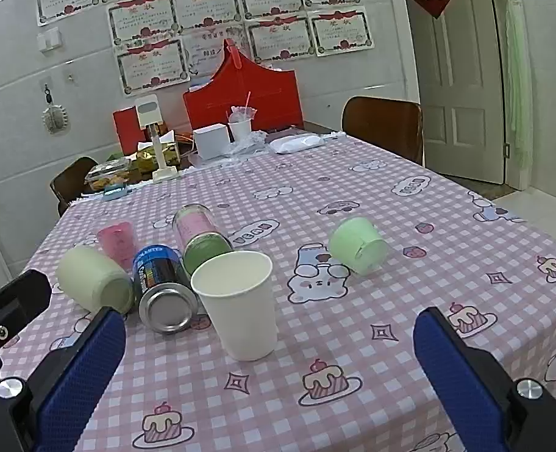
Q: Tell me how far into the scene pixel (522,164) sits, measured from the camera. I need it in mm. Reply in plain English.
A: Maybe 2047 millimeters.
Q: Tell me how far into the scene pixel (28,28) sits, measured from the camera. I need it in mm. Reply in plain English.
A: Maybe 1142 millimeters.
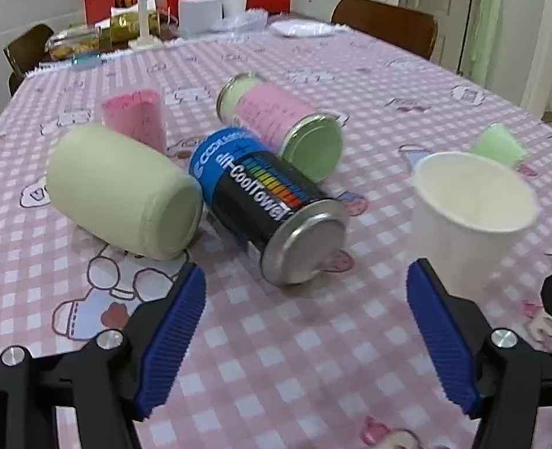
Q: Tell me how far into the scene pixel (64,301) sits, measured from the camera. I need it in mm. Reply in plain English.
A: Maybe 215 millimeters.
Q: Tell me how far into the scene pixel (477,79) sits, measured from the camera. I need it in mm. Reply in plain English.
A: Maybe 1987 millimeters.
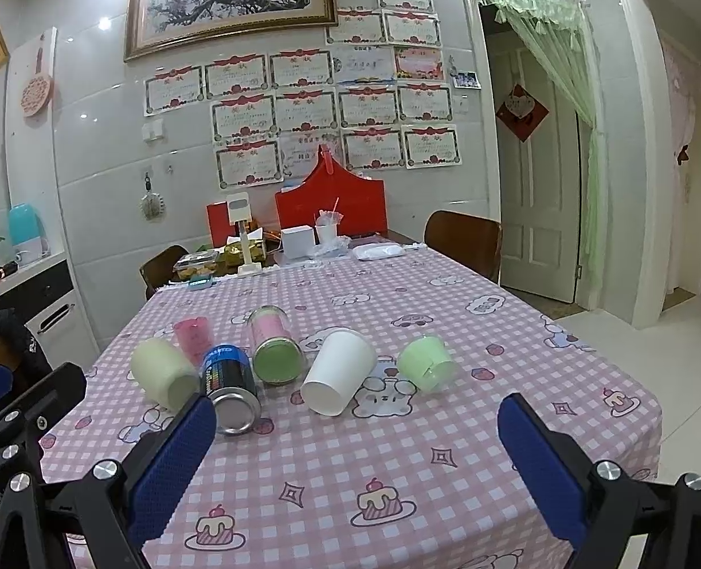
Q: Tell me how far into the scene pixel (183,520) sits, measured from the camera. I need it in mm. Reply in plain English.
A: Maybe 239 millimeters.
Q: Tell me how far into the scene pixel (262,327) sits, measured from the camera. I need it in mm. Reply in plain English.
A: Maybe 476 millimeters.
